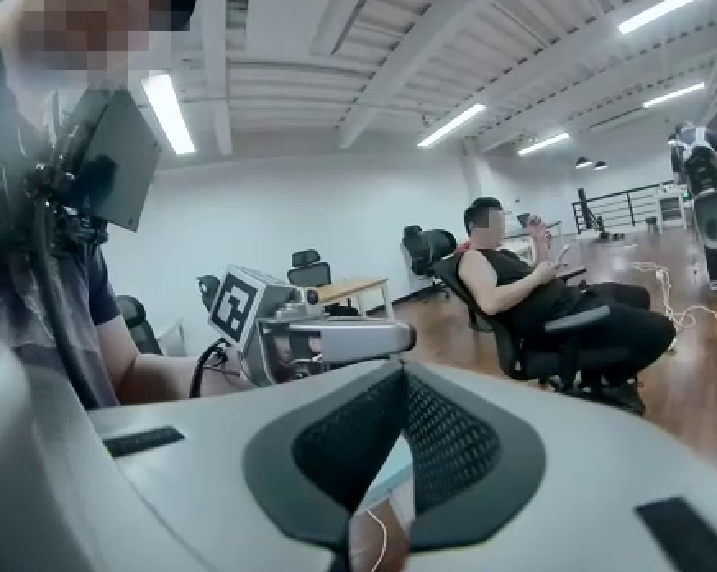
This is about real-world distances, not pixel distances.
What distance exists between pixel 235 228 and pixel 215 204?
15.78 inches

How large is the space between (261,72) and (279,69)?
0.18 meters

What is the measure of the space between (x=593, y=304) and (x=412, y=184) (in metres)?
3.66

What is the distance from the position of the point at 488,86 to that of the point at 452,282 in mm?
3277

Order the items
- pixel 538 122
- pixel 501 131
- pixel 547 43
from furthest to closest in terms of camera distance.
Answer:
pixel 501 131
pixel 538 122
pixel 547 43

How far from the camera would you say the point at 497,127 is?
365.6cm

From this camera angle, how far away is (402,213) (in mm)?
3873

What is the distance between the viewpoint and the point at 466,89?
2456 mm

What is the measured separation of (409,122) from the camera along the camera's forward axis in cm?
336.8

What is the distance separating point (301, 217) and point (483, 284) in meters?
2.81

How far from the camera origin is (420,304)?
3.74m

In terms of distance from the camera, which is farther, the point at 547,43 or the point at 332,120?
the point at 332,120

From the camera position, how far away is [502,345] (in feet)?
3.24

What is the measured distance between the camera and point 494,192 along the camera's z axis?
4152mm

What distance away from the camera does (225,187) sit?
288.1 cm

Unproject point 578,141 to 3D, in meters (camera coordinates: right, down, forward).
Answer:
(4.661, -2.925, 3.362)

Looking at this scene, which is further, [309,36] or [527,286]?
[309,36]

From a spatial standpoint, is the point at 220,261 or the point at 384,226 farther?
the point at 384,226

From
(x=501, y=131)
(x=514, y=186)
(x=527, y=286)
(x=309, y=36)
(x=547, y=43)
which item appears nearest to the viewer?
(x=527, y=286)

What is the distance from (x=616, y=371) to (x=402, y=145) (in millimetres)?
4215

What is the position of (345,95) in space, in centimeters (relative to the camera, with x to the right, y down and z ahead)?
(-24.4, -225.5, 243.5)

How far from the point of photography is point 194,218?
9.136 ft

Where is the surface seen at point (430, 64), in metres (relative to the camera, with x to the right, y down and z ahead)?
(0.714, -2.414, 1.940)
